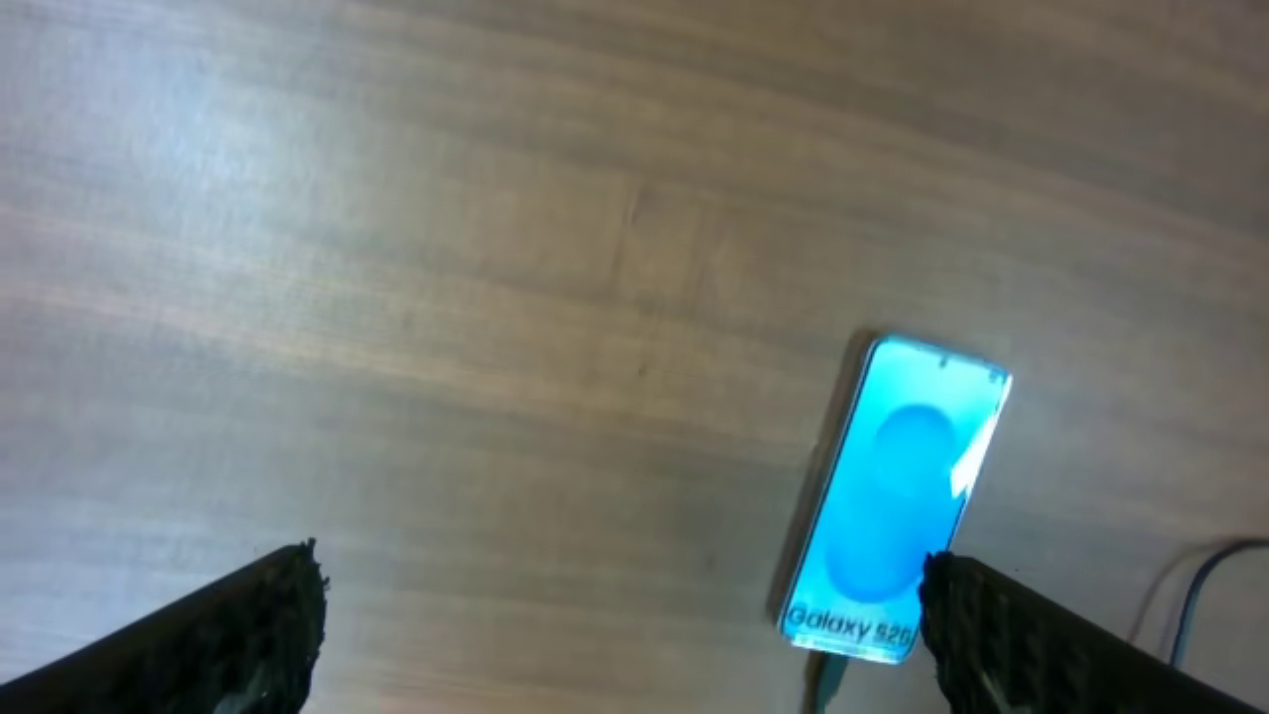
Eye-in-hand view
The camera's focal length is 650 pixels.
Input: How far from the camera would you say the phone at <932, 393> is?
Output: 28.5 cm
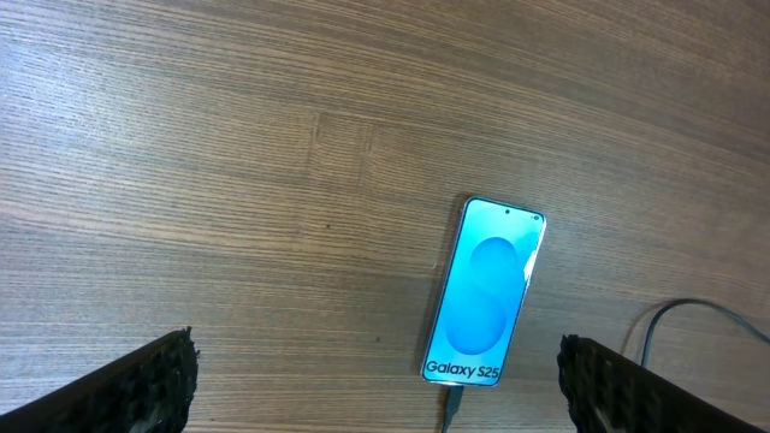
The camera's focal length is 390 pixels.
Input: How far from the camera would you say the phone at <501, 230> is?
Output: 29.4 cm
